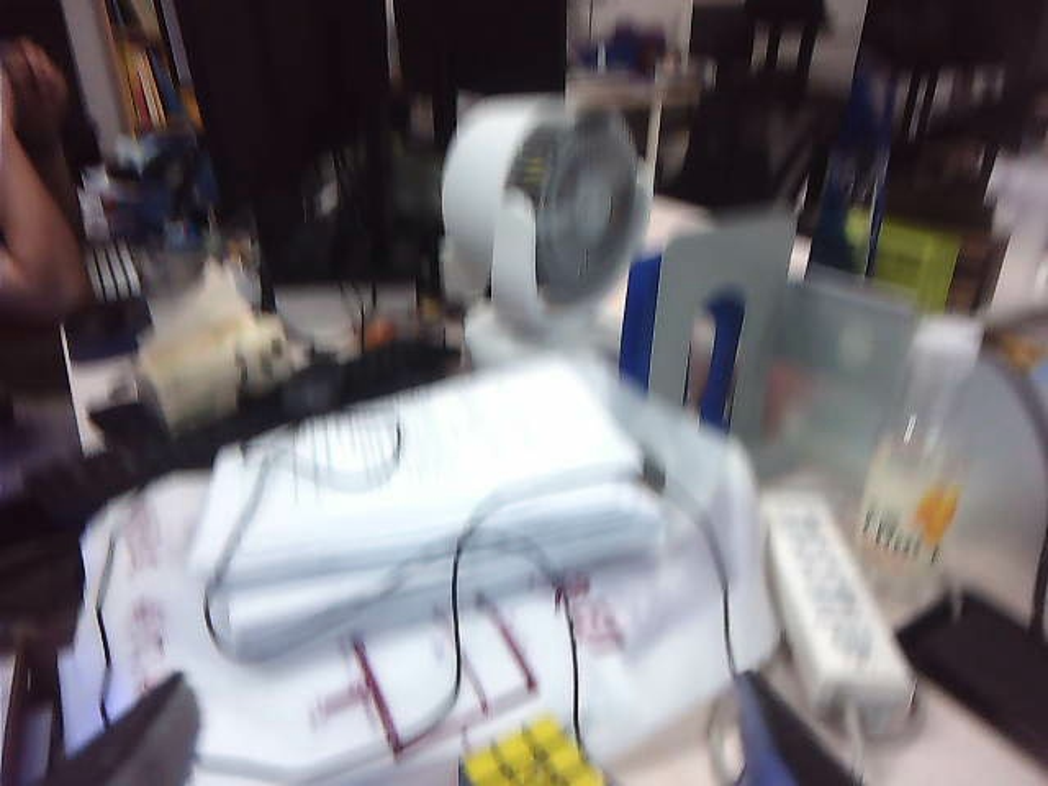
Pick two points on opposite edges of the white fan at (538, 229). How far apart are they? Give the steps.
Real span ≈ 24.1 cm
Edges: (447, 233), (643, 225)
Span in pixels = sqrt((643 - 447)^2 + (233 - 225)^2) = 196 px
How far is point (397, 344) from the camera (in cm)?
87.2
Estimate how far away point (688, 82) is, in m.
3.461
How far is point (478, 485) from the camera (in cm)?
56.3
